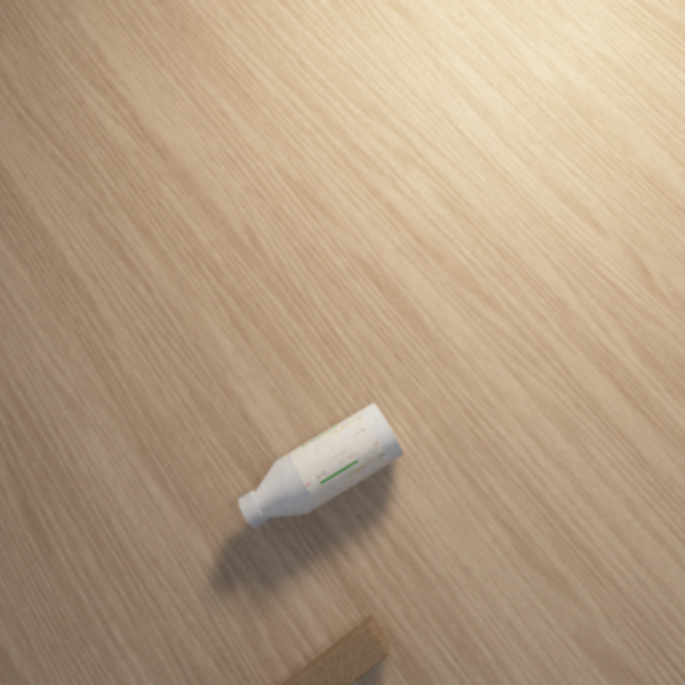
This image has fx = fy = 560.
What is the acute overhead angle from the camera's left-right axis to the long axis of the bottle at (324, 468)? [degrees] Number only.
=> 30
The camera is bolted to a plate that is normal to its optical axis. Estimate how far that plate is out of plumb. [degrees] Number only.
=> 73
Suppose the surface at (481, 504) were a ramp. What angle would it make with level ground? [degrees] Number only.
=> 0
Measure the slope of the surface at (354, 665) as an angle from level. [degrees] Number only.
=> 0
